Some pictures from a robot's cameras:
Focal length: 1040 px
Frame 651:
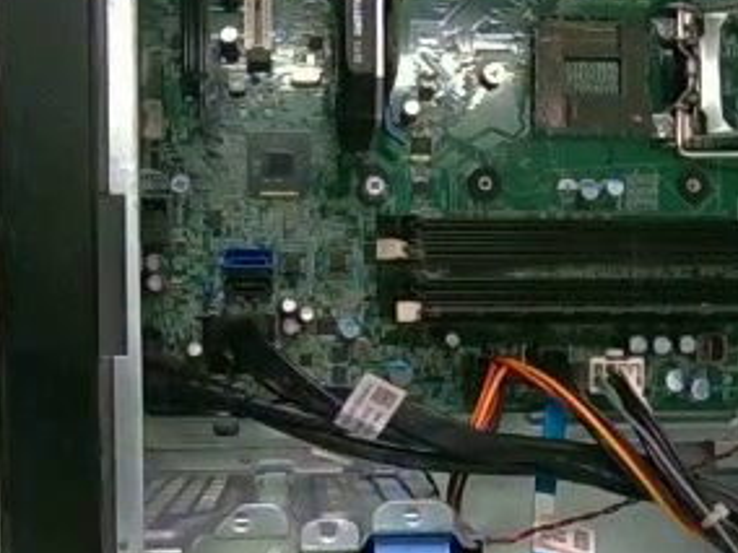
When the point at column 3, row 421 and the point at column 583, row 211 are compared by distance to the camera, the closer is the point at column 3, row 421.
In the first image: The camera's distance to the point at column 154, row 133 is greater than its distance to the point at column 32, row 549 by 6.4in.
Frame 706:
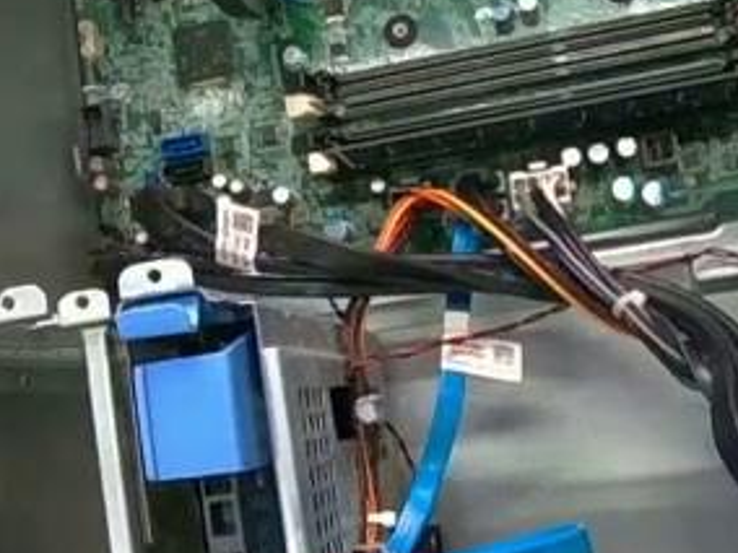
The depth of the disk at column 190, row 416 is 8.8in.
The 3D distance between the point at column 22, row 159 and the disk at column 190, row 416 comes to 5.7in.
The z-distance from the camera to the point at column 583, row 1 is 14.1in.
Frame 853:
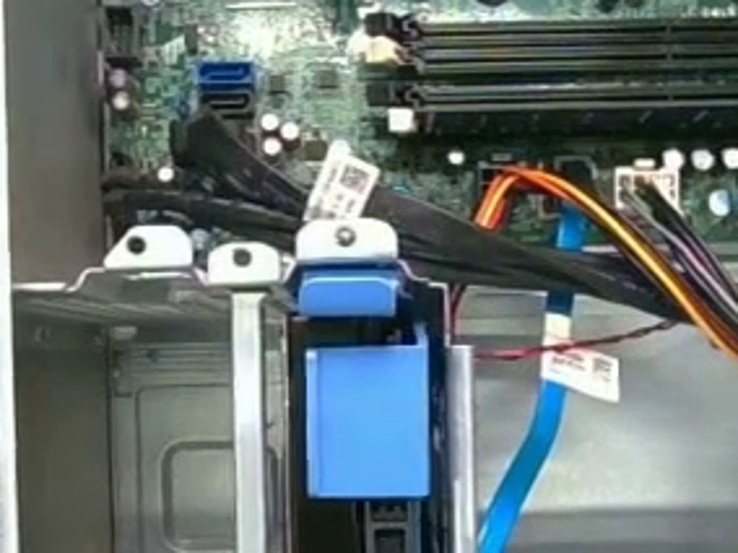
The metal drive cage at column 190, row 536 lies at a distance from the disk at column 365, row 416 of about 6.7in.
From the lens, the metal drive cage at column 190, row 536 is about 12.9in away.
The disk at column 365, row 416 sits 7.0in from the camera.
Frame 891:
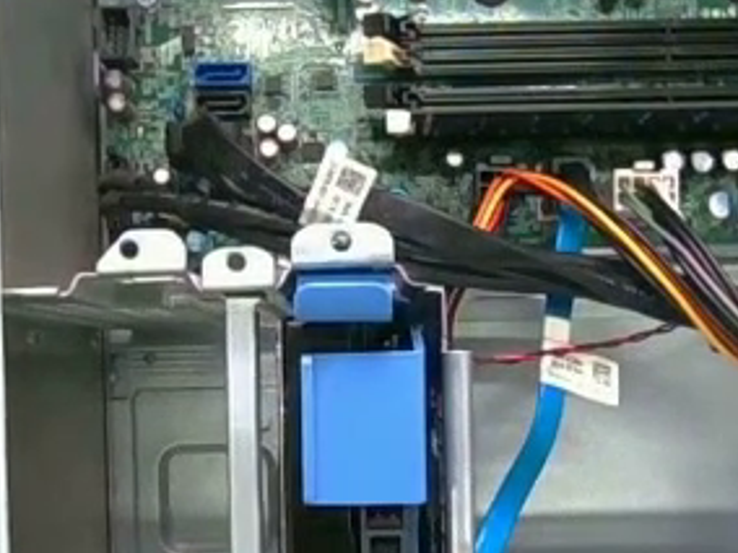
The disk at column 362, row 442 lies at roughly 6.9in from the camera.
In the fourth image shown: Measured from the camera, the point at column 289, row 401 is 7.0in away.
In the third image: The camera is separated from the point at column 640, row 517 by 13.1in.
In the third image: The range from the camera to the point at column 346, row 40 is 12.9in.
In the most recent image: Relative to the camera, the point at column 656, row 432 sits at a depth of 13.1in.
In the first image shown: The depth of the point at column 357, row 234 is 14.3in.
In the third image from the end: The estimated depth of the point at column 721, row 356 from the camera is 10.5in.
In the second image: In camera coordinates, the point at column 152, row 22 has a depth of 15.4in.
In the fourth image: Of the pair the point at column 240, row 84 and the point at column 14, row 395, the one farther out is the point at column 240, row 84.
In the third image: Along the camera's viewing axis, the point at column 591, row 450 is 13.1in out.
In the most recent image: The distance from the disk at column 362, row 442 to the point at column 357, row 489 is 0.3in.
